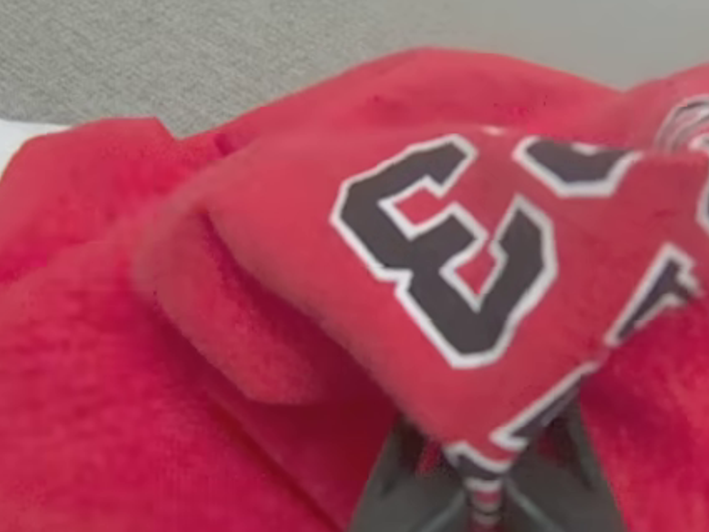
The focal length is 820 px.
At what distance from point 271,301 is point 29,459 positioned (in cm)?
4.6

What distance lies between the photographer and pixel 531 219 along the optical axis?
0.079m

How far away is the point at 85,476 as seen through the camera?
12.0 cm

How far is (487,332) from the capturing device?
0.255 ft

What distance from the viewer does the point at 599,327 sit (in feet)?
0.246

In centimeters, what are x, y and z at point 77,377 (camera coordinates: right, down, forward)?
(-3.9, 1.6, 12.7)

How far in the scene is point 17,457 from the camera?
0.124 m

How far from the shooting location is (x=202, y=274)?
107 millimetres

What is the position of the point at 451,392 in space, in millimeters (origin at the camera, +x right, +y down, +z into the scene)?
(9, 12, 77)

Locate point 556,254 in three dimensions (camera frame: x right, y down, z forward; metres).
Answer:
(0.019, -0.001, 0.077)

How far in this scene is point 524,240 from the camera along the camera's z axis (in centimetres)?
7.9

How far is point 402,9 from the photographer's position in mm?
317

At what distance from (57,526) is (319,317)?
5.6 centimetres

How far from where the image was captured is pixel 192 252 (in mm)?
108
